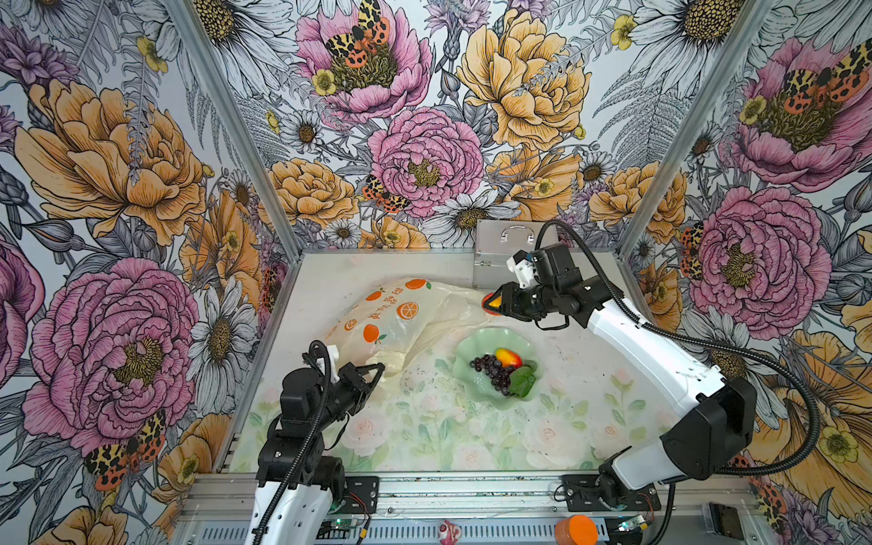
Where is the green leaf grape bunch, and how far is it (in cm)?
(516, 381), 84.8 cm
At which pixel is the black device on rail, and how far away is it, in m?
(720, 519), 0.705 m
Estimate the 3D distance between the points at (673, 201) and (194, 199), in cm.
127.3
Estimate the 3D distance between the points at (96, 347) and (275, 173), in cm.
65.9
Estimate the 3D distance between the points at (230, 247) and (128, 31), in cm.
45.9
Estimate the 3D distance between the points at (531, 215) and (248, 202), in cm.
88.2
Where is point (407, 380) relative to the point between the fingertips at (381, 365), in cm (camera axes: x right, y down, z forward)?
3.5, 8.4, 17.9
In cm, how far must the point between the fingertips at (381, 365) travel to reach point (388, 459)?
23.6
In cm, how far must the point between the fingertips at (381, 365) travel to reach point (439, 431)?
23.8
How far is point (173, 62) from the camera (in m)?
0.721
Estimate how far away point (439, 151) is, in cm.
100.1
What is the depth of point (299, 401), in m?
0.540
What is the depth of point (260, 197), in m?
1.061
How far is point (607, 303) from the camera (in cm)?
54.3
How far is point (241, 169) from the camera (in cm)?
96.6
